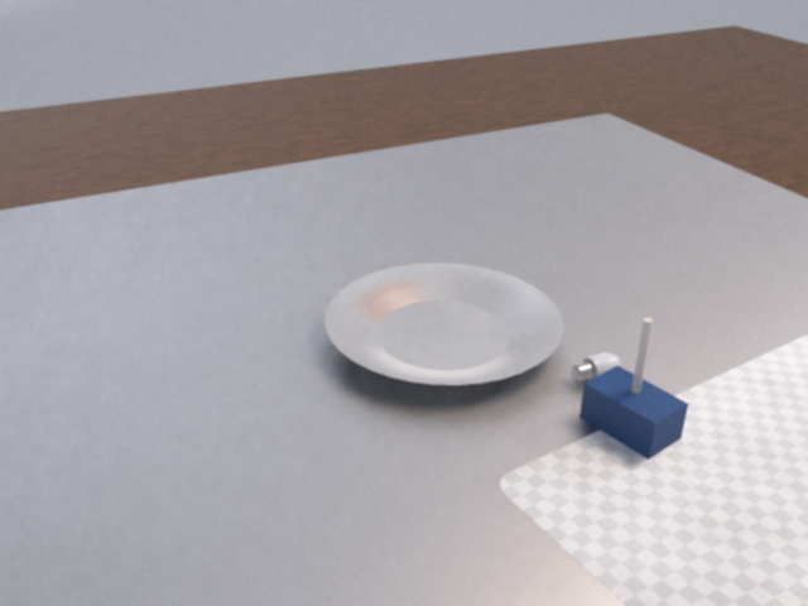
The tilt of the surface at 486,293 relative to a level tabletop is 22 degrees.
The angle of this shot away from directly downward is 61 degrees.
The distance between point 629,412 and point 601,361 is 0.077 metres.
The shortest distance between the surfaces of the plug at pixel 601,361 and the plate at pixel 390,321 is 0.019 metres.
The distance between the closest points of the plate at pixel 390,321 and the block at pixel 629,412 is 0.047 metres.
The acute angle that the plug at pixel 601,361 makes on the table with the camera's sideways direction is 24 degrees.
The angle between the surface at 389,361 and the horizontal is 21 degrees.
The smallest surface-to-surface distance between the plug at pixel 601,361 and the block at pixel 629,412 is 0.017 metres.
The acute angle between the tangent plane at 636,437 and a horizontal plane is 90 degrees.
